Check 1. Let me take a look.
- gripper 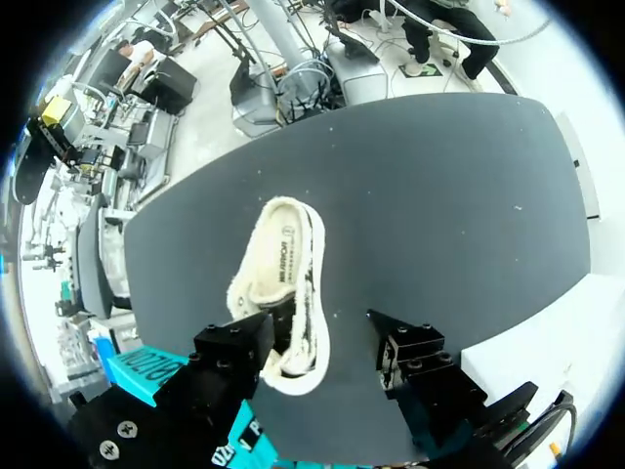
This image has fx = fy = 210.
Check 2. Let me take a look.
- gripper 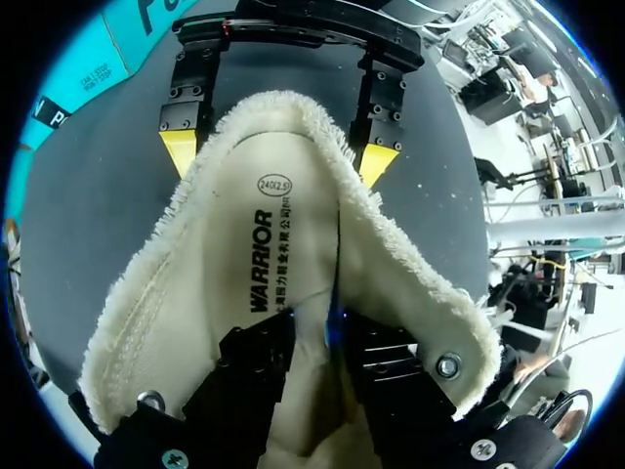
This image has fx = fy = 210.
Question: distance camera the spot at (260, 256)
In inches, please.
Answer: 3.9in

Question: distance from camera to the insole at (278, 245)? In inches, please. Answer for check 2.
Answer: 4.0in

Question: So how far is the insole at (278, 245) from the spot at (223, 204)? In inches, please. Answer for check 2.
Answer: 1.3in

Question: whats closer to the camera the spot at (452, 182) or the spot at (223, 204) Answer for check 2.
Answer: the spot at (223, 204)

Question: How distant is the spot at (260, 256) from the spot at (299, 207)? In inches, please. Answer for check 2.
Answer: 1.2in

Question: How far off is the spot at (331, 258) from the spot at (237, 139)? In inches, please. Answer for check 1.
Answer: 50.5in

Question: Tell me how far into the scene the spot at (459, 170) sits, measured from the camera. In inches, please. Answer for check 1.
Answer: 8.7in

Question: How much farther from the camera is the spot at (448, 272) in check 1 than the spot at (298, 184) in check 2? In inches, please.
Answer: 4.8in

